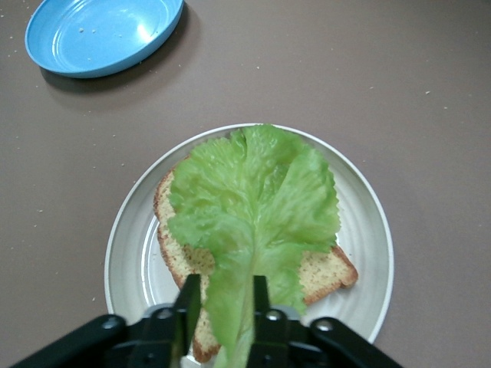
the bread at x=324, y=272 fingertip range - 2.6 inches
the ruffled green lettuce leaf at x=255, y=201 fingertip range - 2.5 inches
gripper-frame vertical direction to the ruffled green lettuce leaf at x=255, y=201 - up
